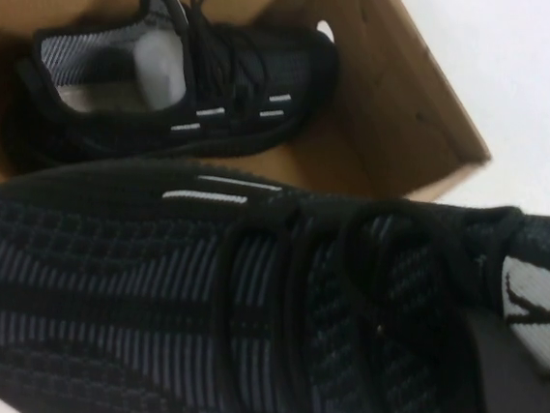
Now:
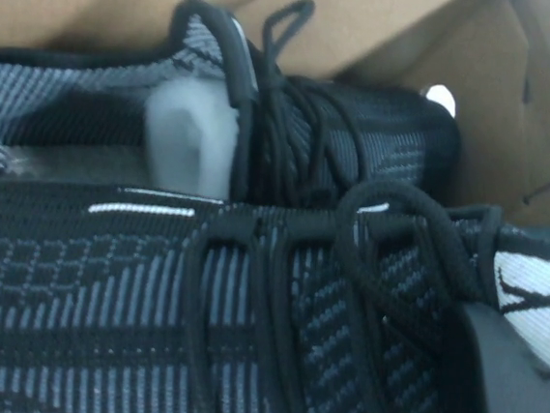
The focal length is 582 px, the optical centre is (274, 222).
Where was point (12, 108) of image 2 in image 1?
[63, 60]
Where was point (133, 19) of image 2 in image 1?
[120, 2]
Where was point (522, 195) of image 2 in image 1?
[374, 81]
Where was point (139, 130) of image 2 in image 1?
[132, 68]
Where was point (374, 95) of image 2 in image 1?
[275, 31]
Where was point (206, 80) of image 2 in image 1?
[164, 30]
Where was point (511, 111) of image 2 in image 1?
[360, 29]
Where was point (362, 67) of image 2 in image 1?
[269, 16]
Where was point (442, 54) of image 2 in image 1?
[319, 0]
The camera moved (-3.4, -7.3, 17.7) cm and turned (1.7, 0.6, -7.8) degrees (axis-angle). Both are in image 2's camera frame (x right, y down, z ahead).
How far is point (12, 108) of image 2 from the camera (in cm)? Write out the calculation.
Same point in image 1: (63, 60)
Lens distortion: small
Without the rotation = (63, 60) rotated by (-1.7, -0.6, 7.8) degrees = (81, 51)
Disparity in x = 81 − 12 = 69 px
Pixels from centre = 81 − 274 = -193 px
Depth = (focal length × move right − pixels from centre × move ahead) ÷ disparity = (582 × (-3.4) − (-193) × 17.7) ÷ 69 = (-1978.8 − (-3416.1)) ÷ 69 = 1437.3 ÷ 69 = 20.8 cm
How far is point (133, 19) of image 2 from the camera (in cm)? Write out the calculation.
Same point in image 1: (120, 2)
Lens distortion: small
Without the rotation = (120, 2) rotated by (-1.7, -0.6, 7.8) degrees = (145, 2)
Disparity in y = 2 − 19 = -17 px
Pixels from centre = 2 − 222 = -220 px
Depth = (focal length × move down − pixels from centre × move ahead) ÷ disparity = (582 × (-7.3) − (-220) × 17.7) ÷ (-17) = (-4248.6 − (-3894)) ÷ (-17) = -354.6 ÷ (-17) = 20.9 cm
